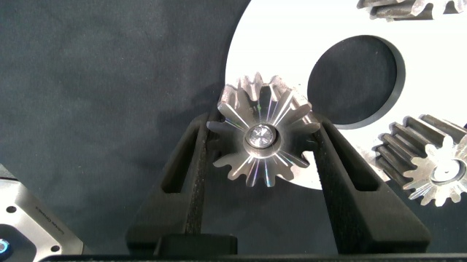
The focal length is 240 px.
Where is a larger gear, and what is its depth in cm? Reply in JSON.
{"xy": [268, 126], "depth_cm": 10.7}
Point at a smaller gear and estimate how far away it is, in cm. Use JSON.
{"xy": [422, 151], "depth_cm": 11.2}
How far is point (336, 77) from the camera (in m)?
0.13
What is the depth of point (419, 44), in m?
0.11
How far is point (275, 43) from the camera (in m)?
0.11
